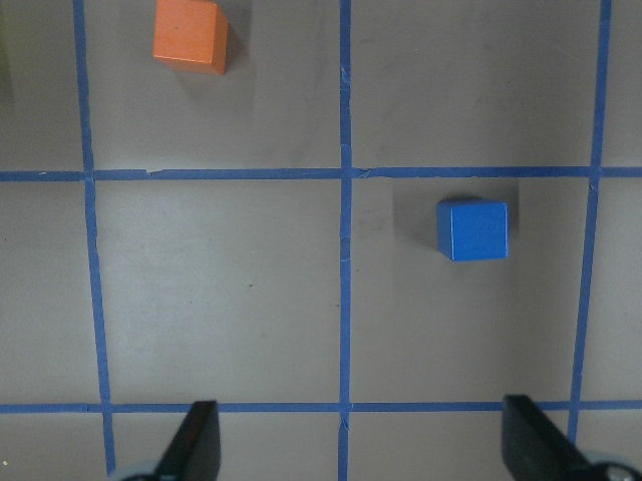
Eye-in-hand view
i need the depth for the blue block
Report lengths in cm. -> 40 cm
How much lateral travel brings the tool tip in line with the blue block, in cm? -> right 12 cm
What is the up/down distance the TCP must travel in the tool frame to align with the blue block, in cm? -> up 5 cm
